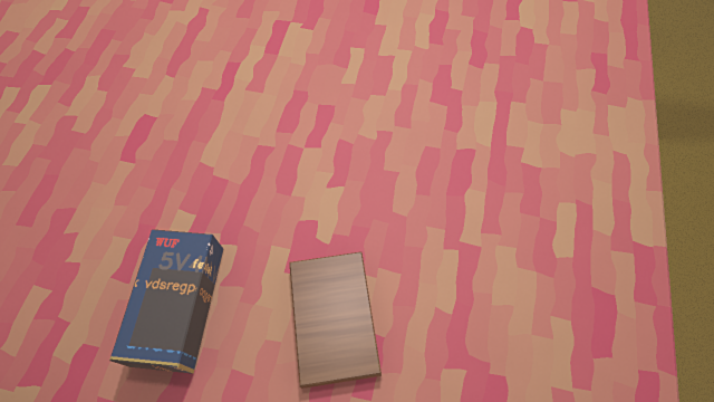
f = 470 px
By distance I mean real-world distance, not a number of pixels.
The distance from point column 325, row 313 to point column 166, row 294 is 8.4 centimeters.
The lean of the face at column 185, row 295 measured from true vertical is 90 degrees.
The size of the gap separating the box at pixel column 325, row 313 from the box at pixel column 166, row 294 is 4.2 centimeters.
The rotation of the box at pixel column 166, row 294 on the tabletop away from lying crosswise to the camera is 84 degrees.
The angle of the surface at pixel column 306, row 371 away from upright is 89 degrees.
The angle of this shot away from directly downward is 27 degrees.
